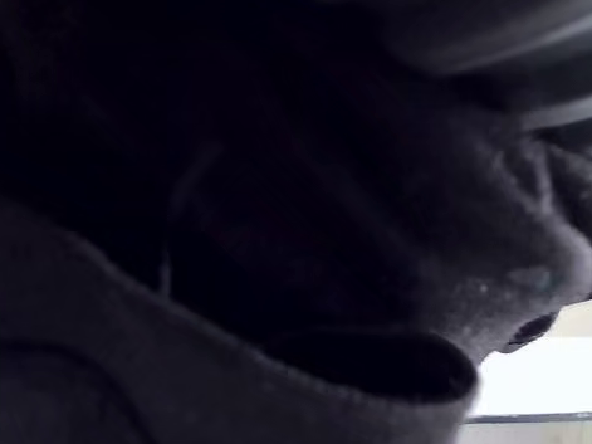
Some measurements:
Prompt: Depth of the spot at pixel 505,77 from the viewer in inches?
Response: 2.6 inches or so.

Prompt: How far into the scene is the spot at pixel 580,138, counting from the camera in inches?
Response: The depth is 2.7 inches.

Prompt: Tell me the distance from the viewpoint to the spot at pixel 480,335. Use inches.
Response: 2.6 inches.

Prompt: Check whether the distance from the camera to the spot at pixel 191,354 exceeds 4 inches.
Response: no

